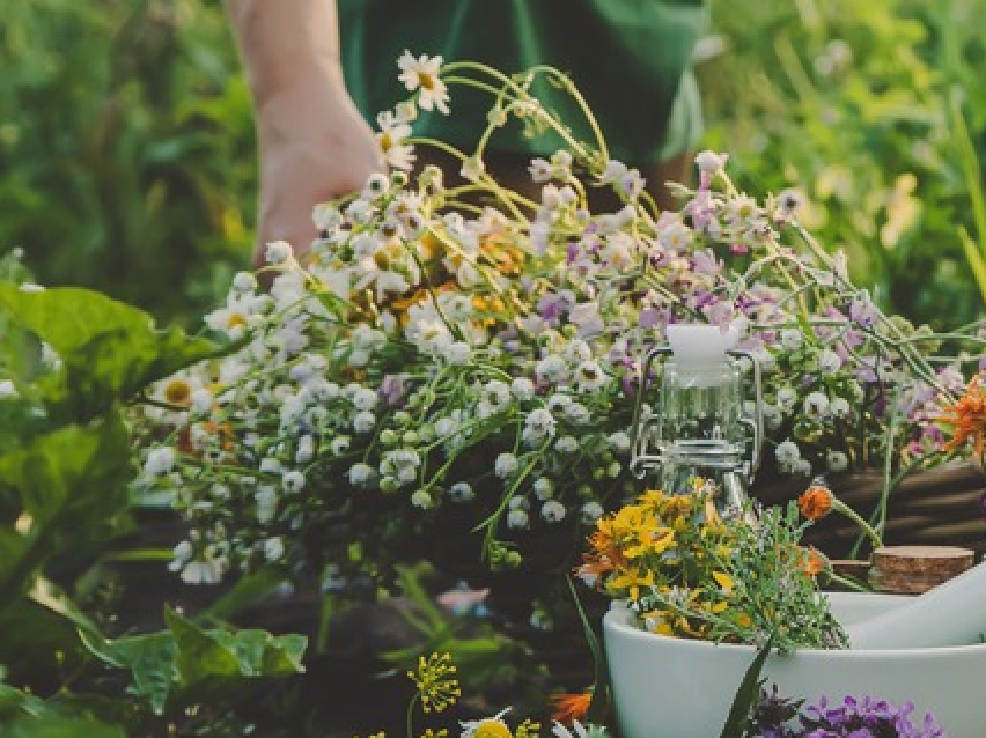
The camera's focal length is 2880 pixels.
[request] Tell me the distance between the camera and the bundle of wildflowers @ (519, 355). Give it in inches.
[reply] 39.7in.
[request] Where along the depth axis is pixel (568, 38), counting from the camera? Give it in inches.
[reply] 51.1in.
[request] Work out which of pixel (343, 692) and pixel (510, 415) is closer to the camera.
[reply] Pixel (510, 415).
[request] Find the depth of pixel (373, 274). Give it in inches.
[reply] 38.9in.
[request] If I drew a straight line from pixel (510, 415) to the bundle of wildflowers @ (519, 355), how long would it be? Give it in inches.
[reply] 2.1in.
